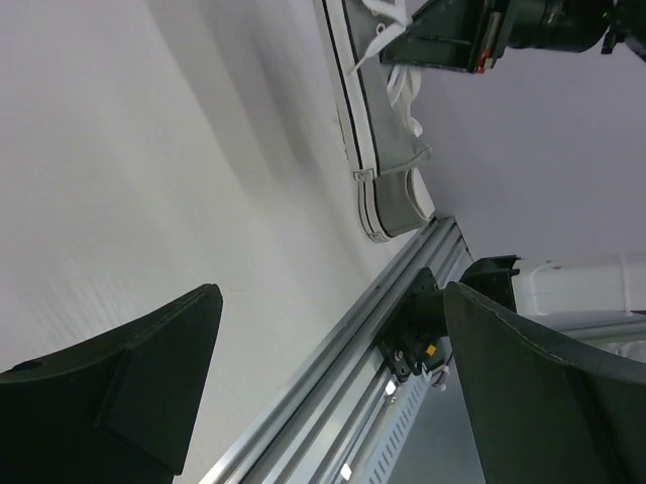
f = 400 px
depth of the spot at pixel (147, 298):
0.274 m.
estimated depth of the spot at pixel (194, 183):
0.330 m.
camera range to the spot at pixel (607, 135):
0.622 m.
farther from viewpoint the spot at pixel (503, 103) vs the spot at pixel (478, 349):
The spot at pixel (503, 103).
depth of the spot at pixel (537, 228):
0.727 m.
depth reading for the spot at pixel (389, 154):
0.352 m.
